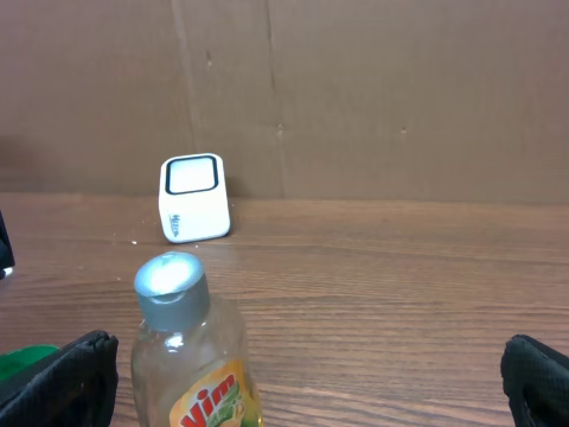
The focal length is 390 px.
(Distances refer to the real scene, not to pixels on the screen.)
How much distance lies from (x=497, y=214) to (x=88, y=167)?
706 mm

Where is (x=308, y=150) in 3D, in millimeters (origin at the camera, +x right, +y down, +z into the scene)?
(40, -101, 614)

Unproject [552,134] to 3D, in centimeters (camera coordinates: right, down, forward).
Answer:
(38.1, -11.2, 50.9)

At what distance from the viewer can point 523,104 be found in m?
0.50

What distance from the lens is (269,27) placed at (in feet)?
1.80

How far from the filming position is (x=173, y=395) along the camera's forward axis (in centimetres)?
18.3

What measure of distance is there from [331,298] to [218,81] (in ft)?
1.26

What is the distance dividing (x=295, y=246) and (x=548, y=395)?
1.436 ft

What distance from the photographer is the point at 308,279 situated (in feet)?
1.44

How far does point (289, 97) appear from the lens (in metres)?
0.59

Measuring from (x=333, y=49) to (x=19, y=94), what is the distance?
0.56 metres

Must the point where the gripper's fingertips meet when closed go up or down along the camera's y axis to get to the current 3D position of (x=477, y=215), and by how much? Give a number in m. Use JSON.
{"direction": "up", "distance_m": 0.032}

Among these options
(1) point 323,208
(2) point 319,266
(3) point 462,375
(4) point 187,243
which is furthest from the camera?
(1) point 323,208

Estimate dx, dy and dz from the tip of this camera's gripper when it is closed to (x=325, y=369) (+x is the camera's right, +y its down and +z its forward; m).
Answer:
(0.026, 0.096, 0.226)

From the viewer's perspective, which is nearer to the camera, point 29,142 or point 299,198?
point 299,198

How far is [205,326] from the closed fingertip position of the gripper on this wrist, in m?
0.10

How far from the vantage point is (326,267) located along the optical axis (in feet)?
1.49

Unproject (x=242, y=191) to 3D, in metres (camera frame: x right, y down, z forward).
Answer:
(-0.071, -0.038, 0.678)

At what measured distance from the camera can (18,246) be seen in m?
0.58

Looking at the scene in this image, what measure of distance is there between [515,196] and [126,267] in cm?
56.1

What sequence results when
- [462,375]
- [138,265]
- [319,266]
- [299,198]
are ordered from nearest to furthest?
[462,375] < [319,266] < [138,265] < [299,198]

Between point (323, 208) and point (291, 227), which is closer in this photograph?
point (291, 227)

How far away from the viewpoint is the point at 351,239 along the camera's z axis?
20.13 inches

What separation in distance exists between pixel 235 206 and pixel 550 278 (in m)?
0.45

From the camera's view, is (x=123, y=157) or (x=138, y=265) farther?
(x=123, y=157)

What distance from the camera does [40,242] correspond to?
1.909 feet

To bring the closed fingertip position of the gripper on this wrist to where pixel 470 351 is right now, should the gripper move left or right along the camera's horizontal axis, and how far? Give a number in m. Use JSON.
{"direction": "right", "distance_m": 0.152}
